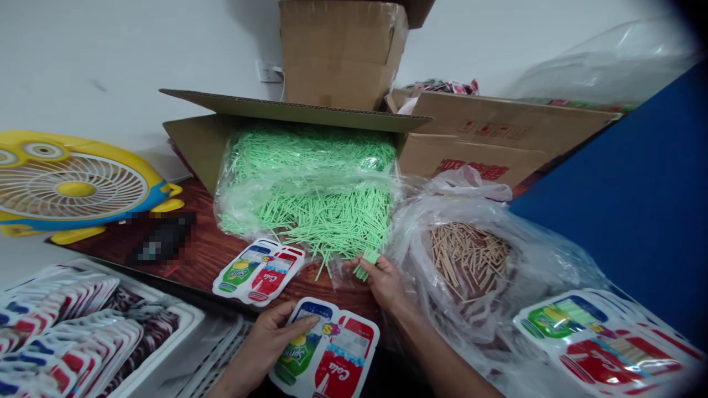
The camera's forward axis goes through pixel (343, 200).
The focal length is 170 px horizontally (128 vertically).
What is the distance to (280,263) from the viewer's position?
1.221ft

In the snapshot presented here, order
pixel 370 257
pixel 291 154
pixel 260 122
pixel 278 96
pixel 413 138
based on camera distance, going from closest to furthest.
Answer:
pixel 370 257 < pixel 413 138 < pixel 291 154 < pixel 260 122 < pixel 278 96

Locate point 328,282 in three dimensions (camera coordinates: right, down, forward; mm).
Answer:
(-31, 231, 368)

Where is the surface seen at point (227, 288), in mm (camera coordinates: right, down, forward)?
(-219, 223, 330)

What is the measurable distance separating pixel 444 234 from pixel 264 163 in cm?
58.6

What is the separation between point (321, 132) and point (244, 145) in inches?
9.47

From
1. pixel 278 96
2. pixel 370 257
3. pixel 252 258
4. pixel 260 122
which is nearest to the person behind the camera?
pixel 370 257

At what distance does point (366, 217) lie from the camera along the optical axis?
502 mm

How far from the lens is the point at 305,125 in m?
0.584

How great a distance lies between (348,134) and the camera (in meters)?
0.573

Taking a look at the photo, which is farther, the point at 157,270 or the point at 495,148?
the point at 495,148

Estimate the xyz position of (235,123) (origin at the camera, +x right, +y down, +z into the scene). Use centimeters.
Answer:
(-30.9, -29.6, 50.1)

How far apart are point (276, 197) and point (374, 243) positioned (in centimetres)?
31.4

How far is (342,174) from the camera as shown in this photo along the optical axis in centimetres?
51.9

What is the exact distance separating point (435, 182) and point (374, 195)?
6.85 inches

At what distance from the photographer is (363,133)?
1.905 ft

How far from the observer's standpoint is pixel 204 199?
1.836 ft

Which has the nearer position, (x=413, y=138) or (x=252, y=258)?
(x=252, y=258)

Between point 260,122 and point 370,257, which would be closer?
point 370,257

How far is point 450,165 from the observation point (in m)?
0.635

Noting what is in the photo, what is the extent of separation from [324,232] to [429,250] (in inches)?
10.80

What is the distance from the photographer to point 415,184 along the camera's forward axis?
478mm

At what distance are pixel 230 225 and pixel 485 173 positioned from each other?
86.8 centimetres
